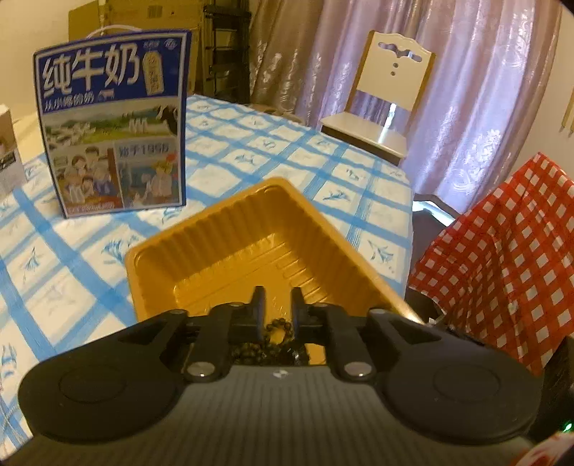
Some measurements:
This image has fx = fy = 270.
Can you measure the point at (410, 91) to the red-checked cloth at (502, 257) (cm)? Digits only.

99.5

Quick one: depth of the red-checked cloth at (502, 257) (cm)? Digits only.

48.6

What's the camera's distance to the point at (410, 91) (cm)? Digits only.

111.3

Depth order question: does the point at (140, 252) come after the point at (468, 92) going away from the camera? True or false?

false

